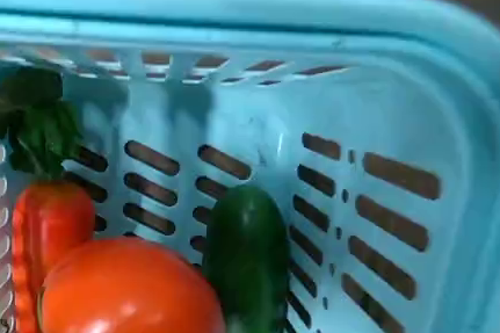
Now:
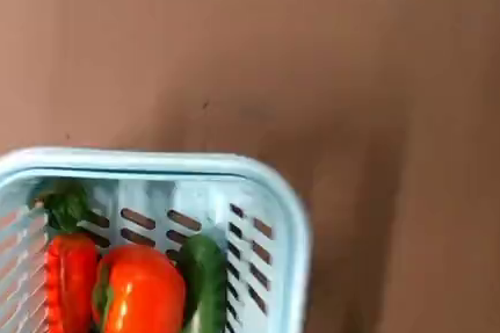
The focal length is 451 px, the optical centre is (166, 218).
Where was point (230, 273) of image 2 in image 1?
[298, 248]
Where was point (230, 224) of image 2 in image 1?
[304, 169]
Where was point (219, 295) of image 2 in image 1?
[279, 282]
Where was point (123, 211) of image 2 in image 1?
[128, 146]
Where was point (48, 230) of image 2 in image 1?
[7, 171]
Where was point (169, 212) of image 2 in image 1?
[201, 149]
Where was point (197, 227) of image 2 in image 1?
[244, 174]
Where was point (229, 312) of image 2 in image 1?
[291, 308]
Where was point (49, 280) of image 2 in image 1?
[9, 252]
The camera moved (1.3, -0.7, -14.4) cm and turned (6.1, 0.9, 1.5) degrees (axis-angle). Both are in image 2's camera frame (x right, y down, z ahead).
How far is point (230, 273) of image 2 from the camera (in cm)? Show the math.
Same point in image 1: (298, 248)
Lens distortion: small
Corrected for the turn = (298, 248) rotated by (-6.1, -0.9, -1.5) degrees = (293, 293)
Parallax in x = 293 − 230 = 63 px
Pixels from centre = 293 − 166 = 127 px
Depth = (focal length × move right − pixels from centre × move ahead) ÷ parallax = (451 × 1.3 − 127 × (-14.4)) ÷ 63 = (586.3 − (-1828.8)) ÷ 63 = 2415.1 ÷ 63 = 38.3 cm
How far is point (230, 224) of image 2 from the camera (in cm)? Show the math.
Same point in image 1: (304, 169)
Lens distortion: small
Corrected for the turn = (304, 169) rotated by (-6.1, -0.9, -1.5) degrees = (295, 214)
Parallax in x = 295 − 230 = 65 px
Pixels from centre = 295 − 166 = 129 px
Depth = (focal length × move right − pixels from centre × move ahead) ÷ parallax = (451 × 1.3 − 129 × (-14.4)) ÷ 65 = (586.3 − (-1857.6)) ÷ 65 = 2443.9 ÷ 65 = 37.6 cm
